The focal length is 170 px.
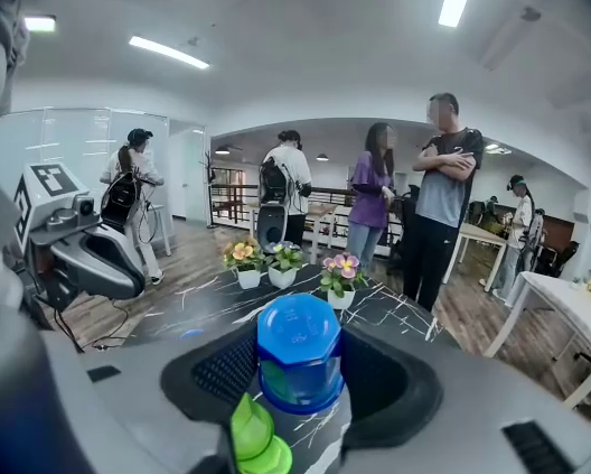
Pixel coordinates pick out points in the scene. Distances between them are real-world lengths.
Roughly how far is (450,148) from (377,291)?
1009 mm

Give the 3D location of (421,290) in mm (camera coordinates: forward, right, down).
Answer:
(1021, 911, 390)

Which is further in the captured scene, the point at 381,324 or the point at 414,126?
the point at 414,126

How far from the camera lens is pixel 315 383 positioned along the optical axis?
0.088 metres

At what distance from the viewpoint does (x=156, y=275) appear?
1.602 meters

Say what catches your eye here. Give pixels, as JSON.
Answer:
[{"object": "green cup", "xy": [255, 438]}]

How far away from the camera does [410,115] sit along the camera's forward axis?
1777mm

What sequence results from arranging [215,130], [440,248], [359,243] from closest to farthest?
[440,248] → [359,243] → [215,130]

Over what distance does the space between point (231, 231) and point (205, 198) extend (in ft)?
3.272

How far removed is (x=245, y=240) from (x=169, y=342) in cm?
45.6

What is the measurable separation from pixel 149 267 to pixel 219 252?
3.381ft

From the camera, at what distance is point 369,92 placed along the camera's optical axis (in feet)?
6.093

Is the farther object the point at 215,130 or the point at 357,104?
the point at 215,130

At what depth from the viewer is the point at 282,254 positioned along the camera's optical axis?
18.33 inches

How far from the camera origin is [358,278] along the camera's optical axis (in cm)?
38.1

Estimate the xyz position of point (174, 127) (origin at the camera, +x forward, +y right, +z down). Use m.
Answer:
(2.768, -2.555, -2.293)

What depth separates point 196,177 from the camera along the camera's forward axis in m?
3.431

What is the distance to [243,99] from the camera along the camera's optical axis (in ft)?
8.643
